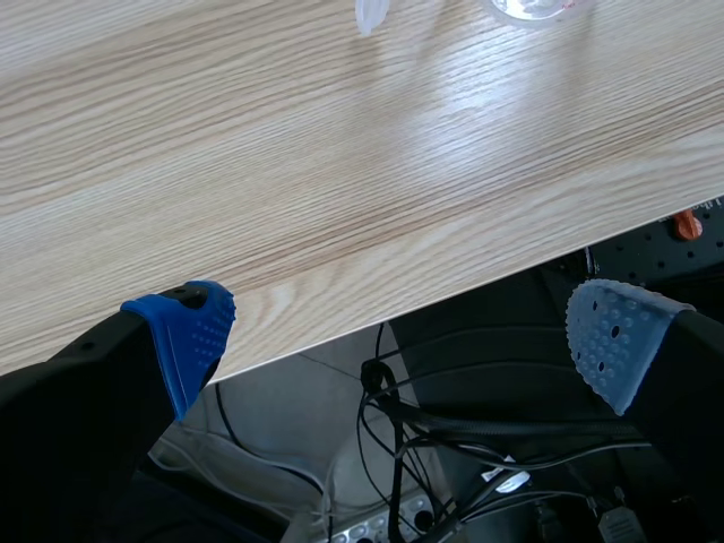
From the viewpoint of this photo, the surface at (x=137, y=134) is 239 mm away.
From where the picture was taken, the surface at (x=201, y=259) is about 228 mm away.
In camera coordinates, the surface at (x=458, y=424) has a depth of 414 mm.
The vector from the surface at (x=160, y=259) to the surface at (x=137, y=134) has a length of 71 mm.
In camera coordinates, the surface at (x=160, y=259) has a depth of 230 mm.
